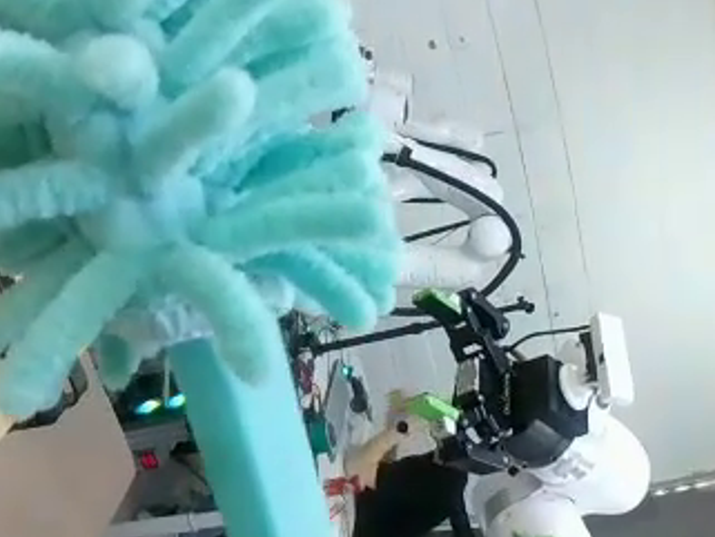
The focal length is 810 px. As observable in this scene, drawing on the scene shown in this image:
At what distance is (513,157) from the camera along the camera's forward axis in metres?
3.47

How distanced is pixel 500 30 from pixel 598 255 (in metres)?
1.10

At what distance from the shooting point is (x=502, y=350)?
0.67m

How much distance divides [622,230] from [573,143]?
462 mm

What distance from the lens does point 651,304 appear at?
364.4cm

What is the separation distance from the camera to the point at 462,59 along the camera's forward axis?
3.33 m

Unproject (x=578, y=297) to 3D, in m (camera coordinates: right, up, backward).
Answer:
(1.027, -0.122, -3.677)

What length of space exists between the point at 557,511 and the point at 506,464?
120 millimetres

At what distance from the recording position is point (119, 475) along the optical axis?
1001 mm

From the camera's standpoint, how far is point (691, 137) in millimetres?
3334

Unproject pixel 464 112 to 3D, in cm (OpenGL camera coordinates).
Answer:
(45.9, 67.2, -341.5)

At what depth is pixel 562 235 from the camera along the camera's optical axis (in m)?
3.57

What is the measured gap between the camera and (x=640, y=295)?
3.63m

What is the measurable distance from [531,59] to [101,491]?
2.84 meters

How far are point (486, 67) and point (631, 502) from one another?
280.6cm

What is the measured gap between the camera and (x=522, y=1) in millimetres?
3231

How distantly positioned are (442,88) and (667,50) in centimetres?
99.1

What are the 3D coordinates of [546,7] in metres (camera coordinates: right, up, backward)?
(0.796, 1.102, -3.232)
